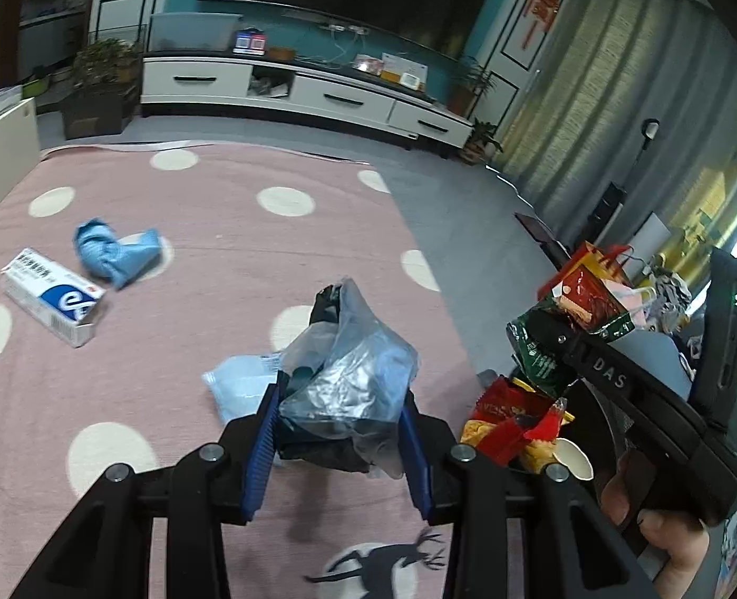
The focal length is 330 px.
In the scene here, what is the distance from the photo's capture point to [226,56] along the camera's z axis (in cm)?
119.9

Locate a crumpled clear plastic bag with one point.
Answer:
(348, 379)

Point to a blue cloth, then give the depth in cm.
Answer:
(112, 251), 21.2 cm

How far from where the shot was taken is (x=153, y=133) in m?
1.192

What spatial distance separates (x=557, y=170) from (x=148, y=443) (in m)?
2.644

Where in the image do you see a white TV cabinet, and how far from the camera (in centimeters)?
(294, 93), 149.3 centimeters

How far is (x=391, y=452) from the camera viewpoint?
10.4cm

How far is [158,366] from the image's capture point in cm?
20.2

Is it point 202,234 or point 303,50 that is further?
point 303,50

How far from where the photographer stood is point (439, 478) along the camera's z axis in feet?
0.230

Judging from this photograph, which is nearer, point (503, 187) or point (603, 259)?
point (603, 259)

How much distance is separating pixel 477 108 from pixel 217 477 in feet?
8.859

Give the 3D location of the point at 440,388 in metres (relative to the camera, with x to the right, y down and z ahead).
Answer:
(0.068, 0.081, 0.289)

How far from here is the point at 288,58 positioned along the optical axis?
137.2 cm

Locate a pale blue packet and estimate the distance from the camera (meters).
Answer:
[237,389], 0.180 meters

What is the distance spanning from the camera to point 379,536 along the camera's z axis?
18.3 centimetres

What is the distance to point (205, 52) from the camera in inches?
45.88

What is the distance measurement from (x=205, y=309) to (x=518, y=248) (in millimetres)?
1687

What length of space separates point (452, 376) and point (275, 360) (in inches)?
6.86

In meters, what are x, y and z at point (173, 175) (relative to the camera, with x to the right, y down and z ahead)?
(-0.252, -0.168, 0.350)

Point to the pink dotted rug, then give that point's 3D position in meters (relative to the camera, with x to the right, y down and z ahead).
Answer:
(190, 208), at (-0.201, -0.107, 0.322)

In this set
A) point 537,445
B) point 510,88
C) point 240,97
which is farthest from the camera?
point 510,88
